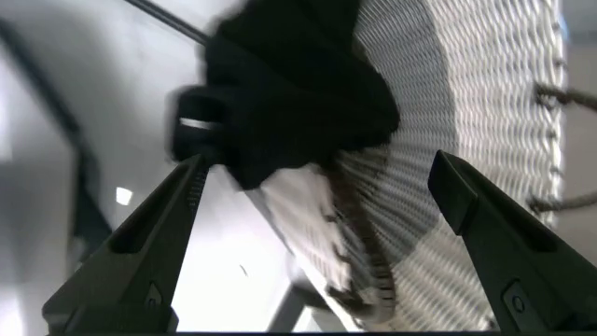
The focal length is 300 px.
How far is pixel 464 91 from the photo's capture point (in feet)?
1.356

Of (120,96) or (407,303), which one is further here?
(120,96)

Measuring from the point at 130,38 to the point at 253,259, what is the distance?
515 mm

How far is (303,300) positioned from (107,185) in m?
0.491

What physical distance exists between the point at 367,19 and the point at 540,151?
0.306 metres

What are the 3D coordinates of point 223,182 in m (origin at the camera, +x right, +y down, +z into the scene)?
(-0.156, 0.030, 0.636)

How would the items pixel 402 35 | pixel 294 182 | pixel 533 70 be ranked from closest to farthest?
pixel 294 182 < pixel 533 70 < pixel 402 35

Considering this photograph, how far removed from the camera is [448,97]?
0.440 metres

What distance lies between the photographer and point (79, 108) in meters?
0.515

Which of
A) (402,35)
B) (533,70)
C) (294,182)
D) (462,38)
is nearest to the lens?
(294,182)

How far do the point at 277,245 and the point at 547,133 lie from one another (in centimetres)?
55.5

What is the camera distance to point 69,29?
486mm

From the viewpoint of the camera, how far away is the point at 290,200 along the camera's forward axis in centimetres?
26.2

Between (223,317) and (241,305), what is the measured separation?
4.8cm

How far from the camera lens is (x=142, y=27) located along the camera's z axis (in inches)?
20.63

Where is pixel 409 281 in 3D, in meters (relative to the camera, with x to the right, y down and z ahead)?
(0.167, 0.169, 0.448)

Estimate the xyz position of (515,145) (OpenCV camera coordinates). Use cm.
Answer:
(27.1, -2.9, 36.9)

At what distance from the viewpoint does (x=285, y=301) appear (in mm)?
756

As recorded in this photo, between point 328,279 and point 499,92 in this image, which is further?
point 499,92

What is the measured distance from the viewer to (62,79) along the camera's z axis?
19.59 inches

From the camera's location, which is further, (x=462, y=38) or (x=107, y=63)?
(x=107, y=63)

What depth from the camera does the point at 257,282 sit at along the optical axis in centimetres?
72.3

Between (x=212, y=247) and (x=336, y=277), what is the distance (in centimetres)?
48.6
